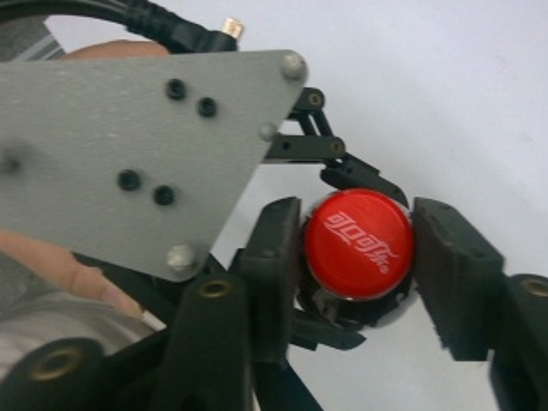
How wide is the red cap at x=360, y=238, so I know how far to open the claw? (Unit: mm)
about 29 mm
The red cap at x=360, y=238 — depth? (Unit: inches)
about 3.9 in
